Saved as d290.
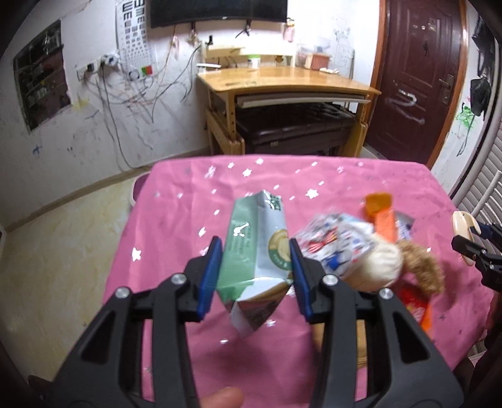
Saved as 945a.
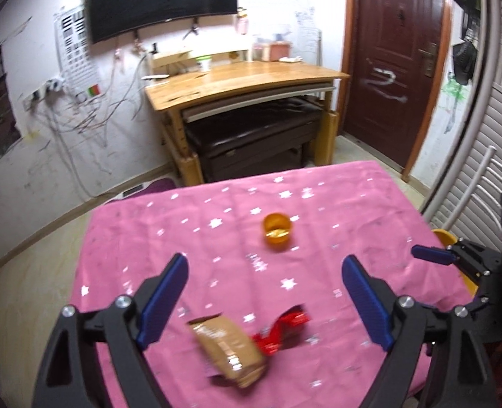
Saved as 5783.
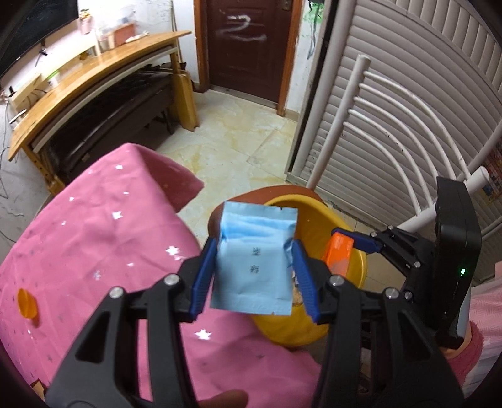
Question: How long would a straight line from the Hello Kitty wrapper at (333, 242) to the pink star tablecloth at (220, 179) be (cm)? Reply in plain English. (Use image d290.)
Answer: Between the Hello Kitty wrapper at (333, 242) and the pink star tablecloth at (220, 179), the distance is 17.9 cm.

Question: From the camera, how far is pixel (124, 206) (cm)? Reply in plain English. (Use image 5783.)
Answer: In camera coordinates, pixel (124, 206) has a depth of 17.4 cm.

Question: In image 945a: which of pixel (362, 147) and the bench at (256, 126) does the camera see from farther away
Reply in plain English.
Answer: Out of pixel (362, 147) and the bench at (256, 126), the one further from the camera is pixel (362, 147).

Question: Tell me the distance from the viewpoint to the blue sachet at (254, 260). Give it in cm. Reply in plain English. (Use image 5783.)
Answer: The photo places the blue sachet at (254, 260) at a depth of 11.5 cm.

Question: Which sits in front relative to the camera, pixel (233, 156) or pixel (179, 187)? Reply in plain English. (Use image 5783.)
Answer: Looking at pixel (233, 156) and pixel (179, 187), what sits nearer the lens is pixel (179, 187).

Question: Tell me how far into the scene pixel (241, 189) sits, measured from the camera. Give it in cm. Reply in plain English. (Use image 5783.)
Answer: Pixel (241, 189) appears at a camera distance of 110.3 cm.

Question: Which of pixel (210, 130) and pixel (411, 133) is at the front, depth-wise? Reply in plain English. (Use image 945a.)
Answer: For pixel (210, 130) versus pixel (411, 133), closer to the camera is pixel (210, 130).

